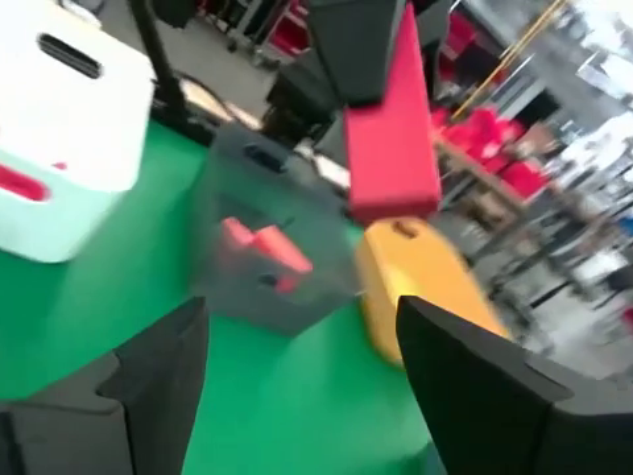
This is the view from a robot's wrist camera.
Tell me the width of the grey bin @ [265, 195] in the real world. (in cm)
~14.5 centimetres.

